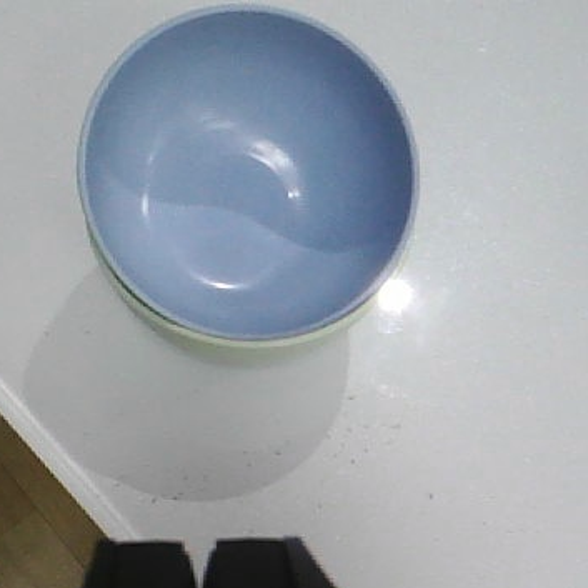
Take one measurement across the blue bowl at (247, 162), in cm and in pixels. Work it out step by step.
Actual span ≈ 13.4 cm
Opposite edges: (78, 181), (413, 166)
Span in the image = √((413 - 78)² + (181 - 166)²) = 335 px
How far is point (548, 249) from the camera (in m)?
0.396
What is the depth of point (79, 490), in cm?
35.1
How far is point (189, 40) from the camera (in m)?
0.331
